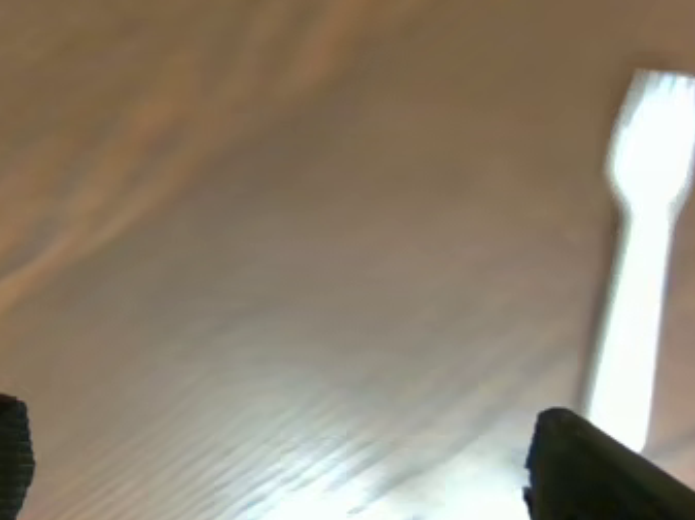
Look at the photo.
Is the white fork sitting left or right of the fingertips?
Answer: right
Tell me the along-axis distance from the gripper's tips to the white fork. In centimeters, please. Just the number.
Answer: 19.1
